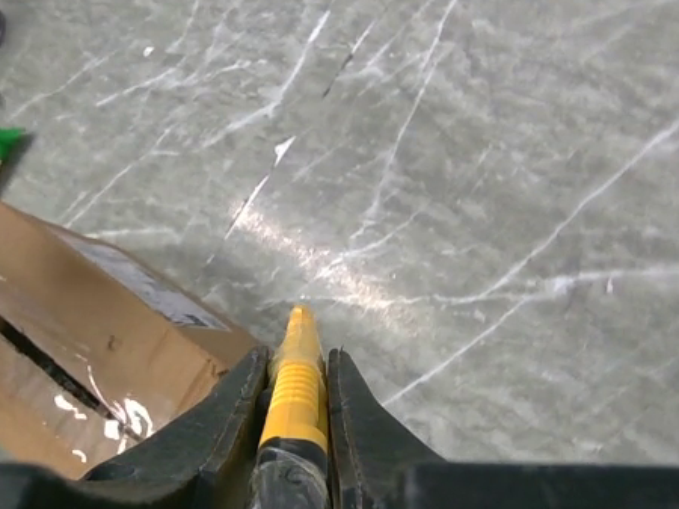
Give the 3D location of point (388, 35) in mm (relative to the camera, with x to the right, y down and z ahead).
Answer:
(39, -174, 483)

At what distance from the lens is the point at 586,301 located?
391mm

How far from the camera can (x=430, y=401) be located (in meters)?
0.399

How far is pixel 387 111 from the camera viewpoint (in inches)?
18.36

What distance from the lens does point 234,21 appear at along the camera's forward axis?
0.529m

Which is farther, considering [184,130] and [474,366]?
[184,130]

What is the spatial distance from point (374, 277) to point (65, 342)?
0.212m

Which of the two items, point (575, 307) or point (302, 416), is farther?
point (575, 307)

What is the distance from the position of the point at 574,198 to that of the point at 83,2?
495mm

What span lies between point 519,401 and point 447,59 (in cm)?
25.9

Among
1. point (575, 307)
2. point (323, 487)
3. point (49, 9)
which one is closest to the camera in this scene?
point (323, 487)

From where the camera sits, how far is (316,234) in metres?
0.454

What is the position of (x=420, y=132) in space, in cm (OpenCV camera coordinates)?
(6.0, -9.1, 45.4)

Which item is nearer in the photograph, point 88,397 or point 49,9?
point 88,397

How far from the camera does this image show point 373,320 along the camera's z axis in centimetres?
42.5

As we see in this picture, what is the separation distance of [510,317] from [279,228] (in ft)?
0.605

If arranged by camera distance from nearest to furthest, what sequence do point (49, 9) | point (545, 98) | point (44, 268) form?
1. point (44, 268)
2. point (545, 98)
3. point (49, 9)

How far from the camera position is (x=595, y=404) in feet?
1.222

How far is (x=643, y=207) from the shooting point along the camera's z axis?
0.398m

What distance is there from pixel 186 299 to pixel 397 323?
152mm

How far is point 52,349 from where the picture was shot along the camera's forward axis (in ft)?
1.063

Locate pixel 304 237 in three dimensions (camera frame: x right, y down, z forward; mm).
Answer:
(-27, -12, 456)

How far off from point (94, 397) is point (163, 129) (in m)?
0.283
